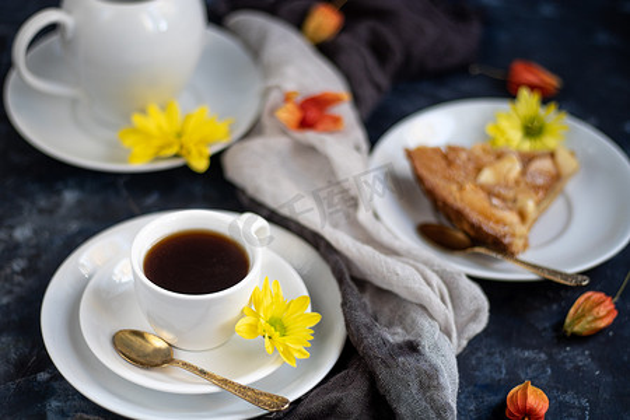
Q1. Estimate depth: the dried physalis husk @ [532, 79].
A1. 90.6 centimetres

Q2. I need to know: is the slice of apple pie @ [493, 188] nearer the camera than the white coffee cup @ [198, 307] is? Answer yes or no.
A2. No

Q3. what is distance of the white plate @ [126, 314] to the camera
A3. 66.6 centimetres

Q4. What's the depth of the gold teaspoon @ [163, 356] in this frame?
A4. 64.1 centimetres

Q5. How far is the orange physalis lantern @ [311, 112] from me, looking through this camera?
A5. 80.4 centimetres

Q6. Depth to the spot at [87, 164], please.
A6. 76.5 centimetres

